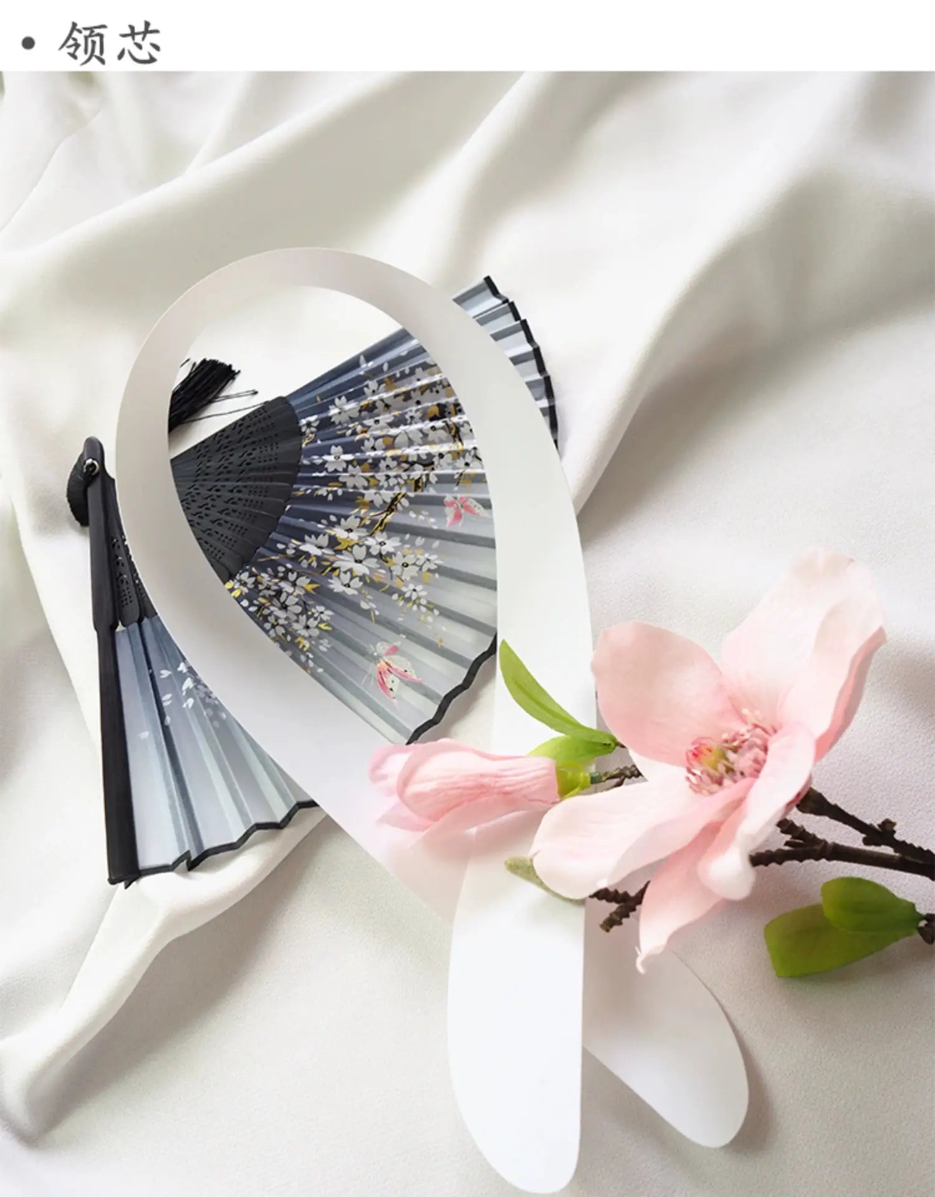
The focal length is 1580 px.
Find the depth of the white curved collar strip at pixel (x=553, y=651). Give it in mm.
Roughly 703 mm.

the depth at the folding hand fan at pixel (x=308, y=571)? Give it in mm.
Roughly 828 mm.

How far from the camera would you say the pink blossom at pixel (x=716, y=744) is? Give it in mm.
Roughly 570 mm.

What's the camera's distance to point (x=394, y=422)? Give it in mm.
Roughly 882 mm.

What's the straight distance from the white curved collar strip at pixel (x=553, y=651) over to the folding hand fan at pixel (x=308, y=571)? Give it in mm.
Roughly 178 mm.

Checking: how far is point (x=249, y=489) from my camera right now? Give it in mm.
Roughly 866 mm.

